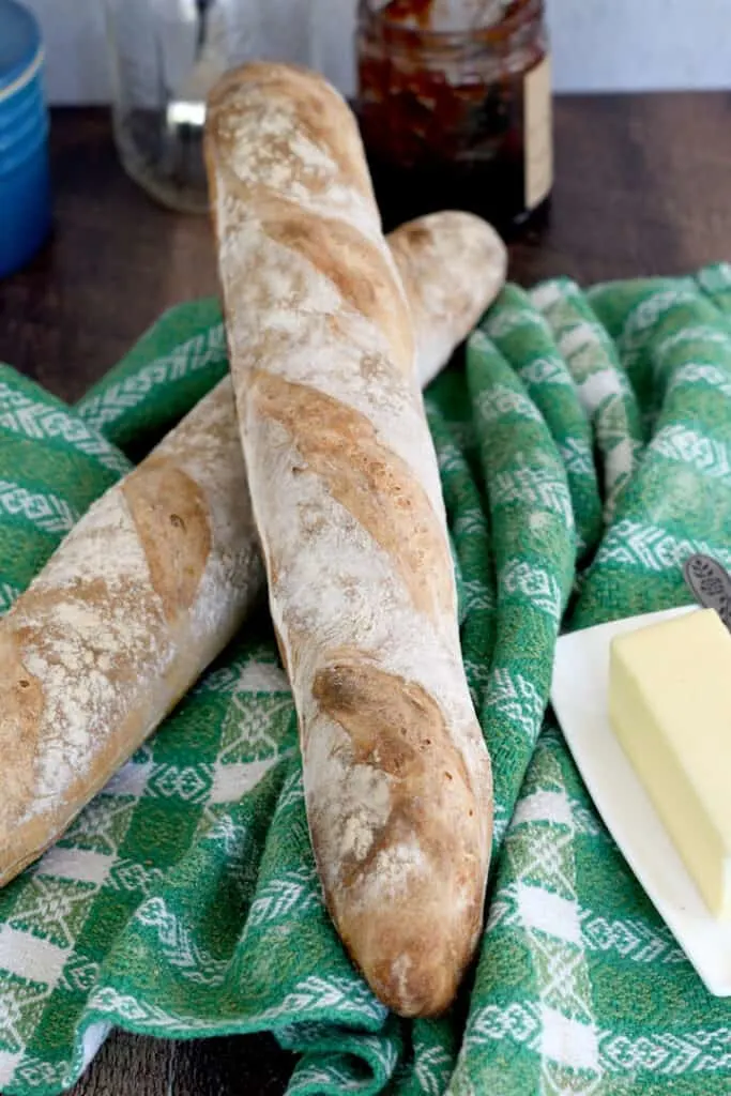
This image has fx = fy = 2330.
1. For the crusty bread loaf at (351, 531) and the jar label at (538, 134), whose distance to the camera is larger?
the jar label
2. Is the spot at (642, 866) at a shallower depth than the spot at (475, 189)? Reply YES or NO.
YES
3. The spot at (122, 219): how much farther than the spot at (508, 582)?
338 millimeters
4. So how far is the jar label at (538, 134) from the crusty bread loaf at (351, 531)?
363 millimeters
